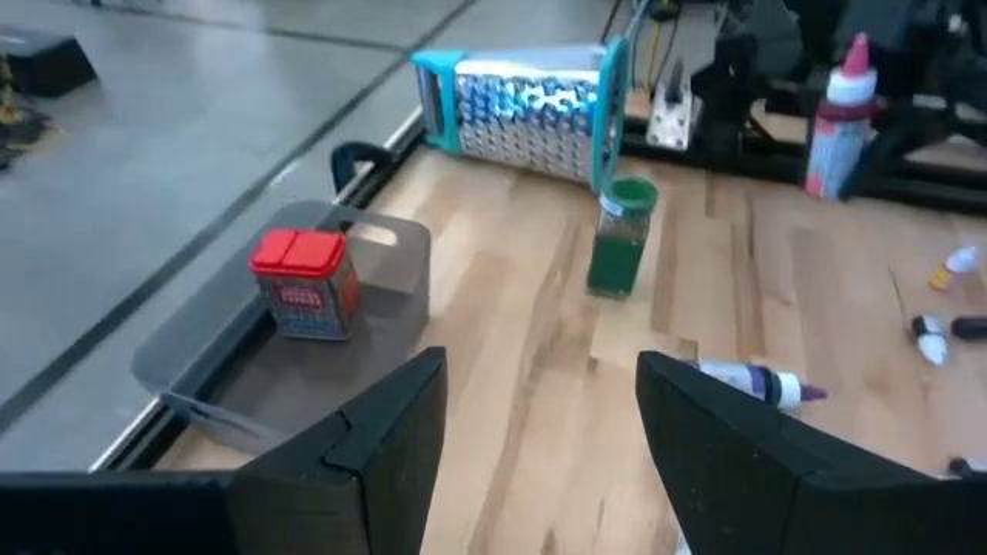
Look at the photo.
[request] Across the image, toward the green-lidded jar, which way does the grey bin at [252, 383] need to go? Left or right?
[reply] right
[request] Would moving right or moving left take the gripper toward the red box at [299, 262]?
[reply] left
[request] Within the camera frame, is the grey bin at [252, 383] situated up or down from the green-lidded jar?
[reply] down
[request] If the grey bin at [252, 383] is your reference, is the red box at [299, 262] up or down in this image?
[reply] up
